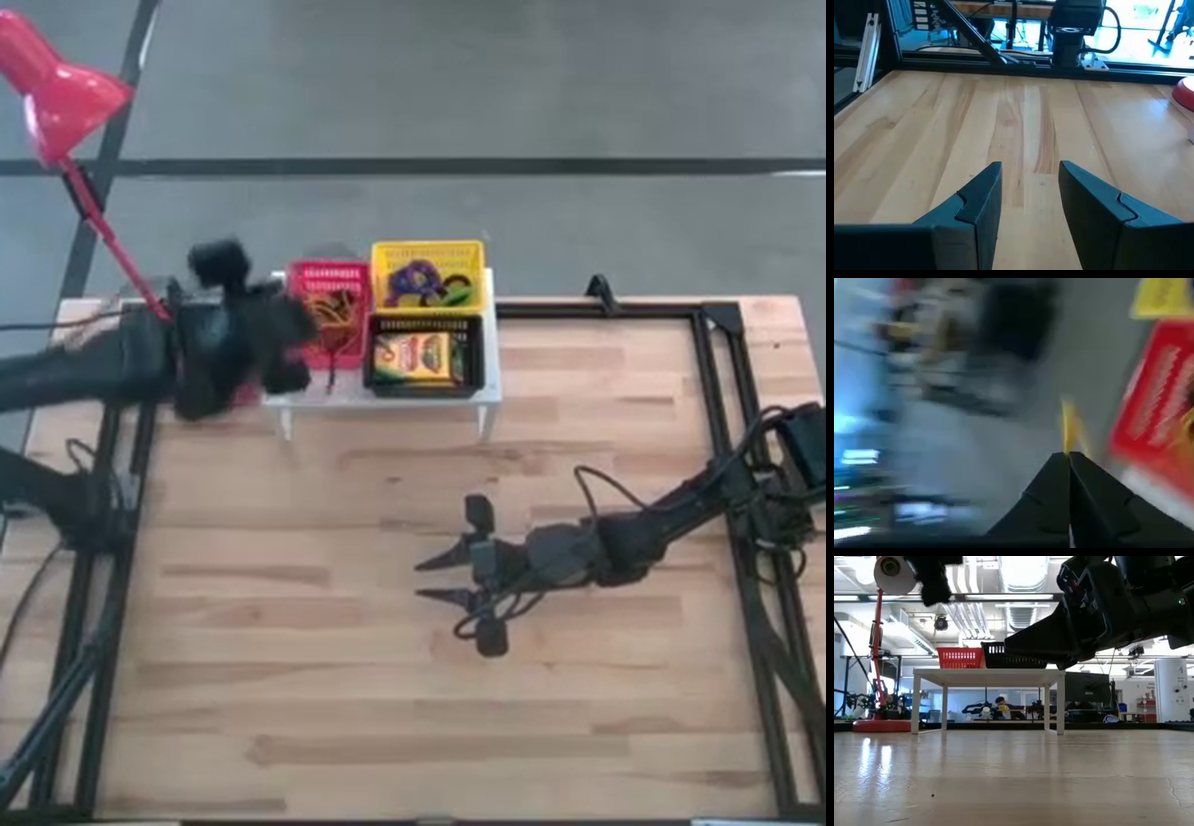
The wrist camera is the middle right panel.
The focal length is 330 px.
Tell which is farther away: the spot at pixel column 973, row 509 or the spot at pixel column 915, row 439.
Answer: the spot at pixel column 915, row 439
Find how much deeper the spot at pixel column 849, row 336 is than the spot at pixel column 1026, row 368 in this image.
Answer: about 1.03 m
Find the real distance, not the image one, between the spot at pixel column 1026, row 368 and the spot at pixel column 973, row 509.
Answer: about 1.13 m
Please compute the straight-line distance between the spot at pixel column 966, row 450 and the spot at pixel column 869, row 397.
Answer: about 1.19 m
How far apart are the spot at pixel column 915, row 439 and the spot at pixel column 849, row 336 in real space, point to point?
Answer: about 1.17 m
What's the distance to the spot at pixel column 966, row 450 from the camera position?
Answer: about 2.90 m
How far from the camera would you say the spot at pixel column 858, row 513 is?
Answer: about 3.30 m
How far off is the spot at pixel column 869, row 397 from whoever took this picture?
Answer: about 3.33 m
